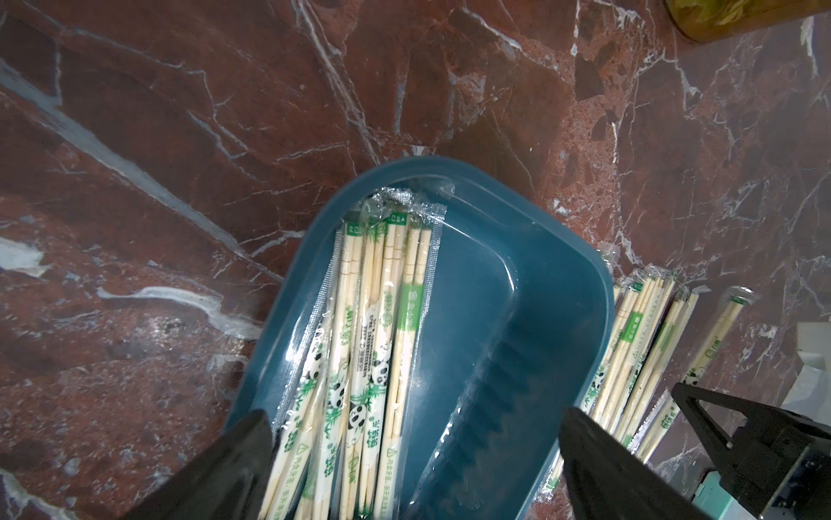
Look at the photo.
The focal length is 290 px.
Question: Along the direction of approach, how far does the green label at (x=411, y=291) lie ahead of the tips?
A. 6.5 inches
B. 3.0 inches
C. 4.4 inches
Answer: B

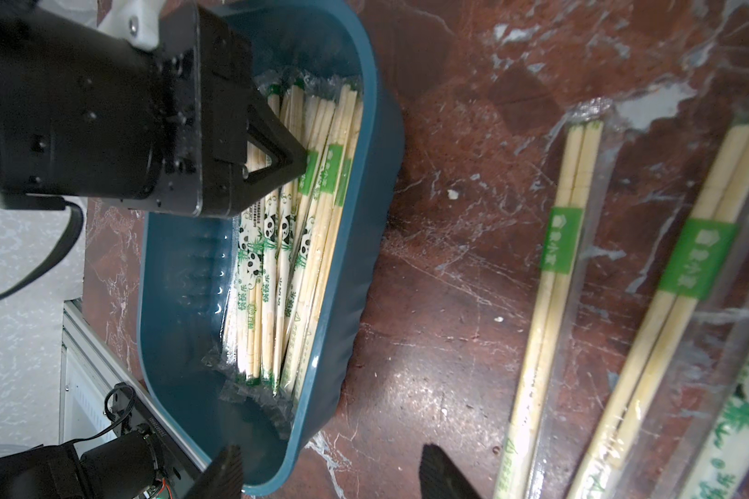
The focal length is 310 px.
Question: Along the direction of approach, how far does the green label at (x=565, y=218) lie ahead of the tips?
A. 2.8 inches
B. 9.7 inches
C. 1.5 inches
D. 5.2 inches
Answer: A

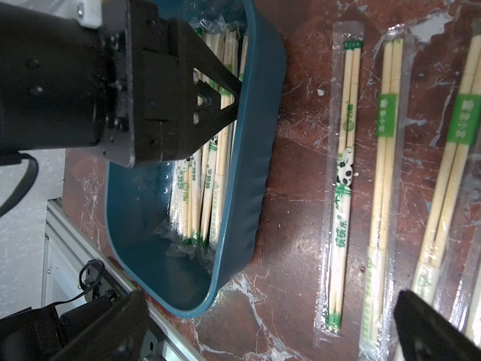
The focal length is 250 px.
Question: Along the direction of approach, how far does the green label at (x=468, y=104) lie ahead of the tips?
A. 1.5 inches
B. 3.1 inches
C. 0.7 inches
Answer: B

